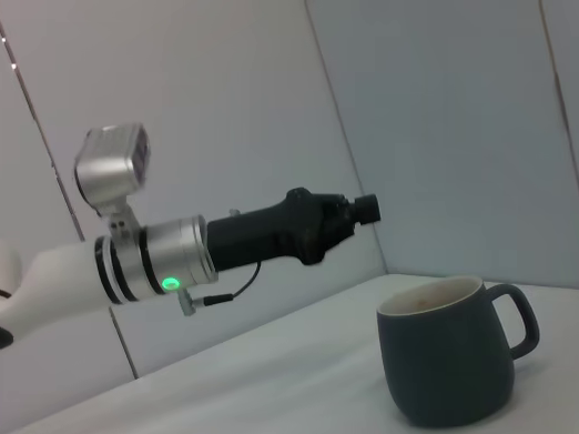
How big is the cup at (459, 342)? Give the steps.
Real size ≈ 11.5 cm
Edge pixels: (449, 277), (473, 422)
Size in pixels = √((473 − 449)² + (422 − 277)²) = 147 px
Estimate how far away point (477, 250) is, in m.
0.783
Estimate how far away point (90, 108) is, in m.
0.790
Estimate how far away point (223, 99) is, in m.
0.861
